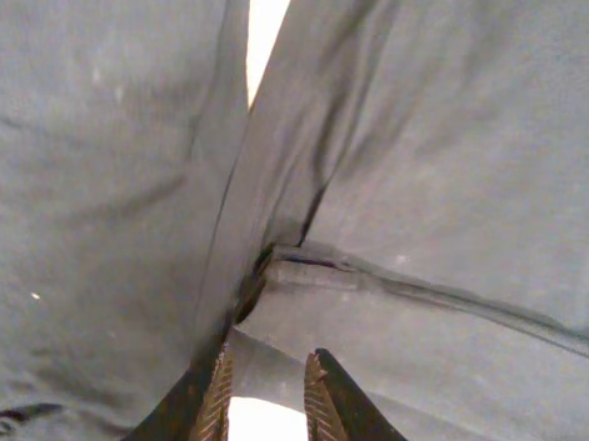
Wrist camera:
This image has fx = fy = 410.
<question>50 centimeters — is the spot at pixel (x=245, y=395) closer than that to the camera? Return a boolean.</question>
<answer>True</answer>
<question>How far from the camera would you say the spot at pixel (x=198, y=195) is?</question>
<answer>19.7 centimeters</answer>
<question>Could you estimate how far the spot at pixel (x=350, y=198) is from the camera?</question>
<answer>20.9 centimeters</answer>
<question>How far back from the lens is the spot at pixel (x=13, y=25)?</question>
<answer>17.4 centimeters</answer>
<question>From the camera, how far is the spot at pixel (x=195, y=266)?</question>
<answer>20.2 centimeters</answer>
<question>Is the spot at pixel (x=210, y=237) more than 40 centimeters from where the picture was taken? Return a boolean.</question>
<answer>False</answer>
